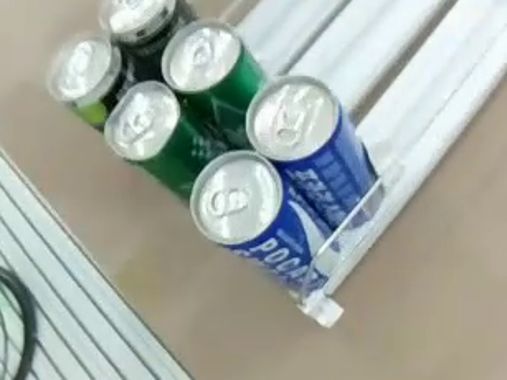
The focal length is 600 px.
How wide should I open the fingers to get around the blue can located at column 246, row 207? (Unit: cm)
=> roughly 4.5 centimetres
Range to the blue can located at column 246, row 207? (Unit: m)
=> roughly 0.314 metres
